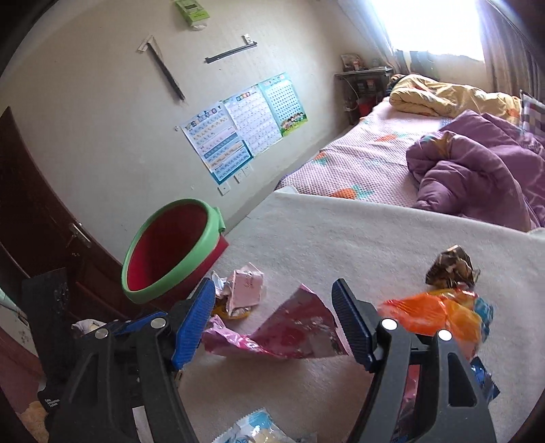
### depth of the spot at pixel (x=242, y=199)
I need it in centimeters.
Somewhere near 180.0 cm.

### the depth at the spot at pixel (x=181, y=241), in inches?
Around 18.9 in.

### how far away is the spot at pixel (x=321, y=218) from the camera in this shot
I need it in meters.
It's 0.312 m away.

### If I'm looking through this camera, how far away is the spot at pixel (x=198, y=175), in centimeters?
148.2 cm or so.

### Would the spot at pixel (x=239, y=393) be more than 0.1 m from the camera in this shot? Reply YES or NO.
YES

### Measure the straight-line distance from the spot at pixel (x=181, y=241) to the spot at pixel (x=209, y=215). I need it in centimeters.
Close to 17.3 cm.

